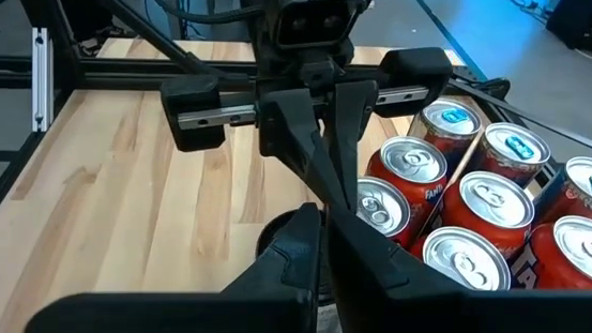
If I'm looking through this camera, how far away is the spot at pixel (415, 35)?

112.8 inches.

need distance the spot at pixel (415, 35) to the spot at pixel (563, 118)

49.3 inches.

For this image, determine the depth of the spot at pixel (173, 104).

7.9 inches.

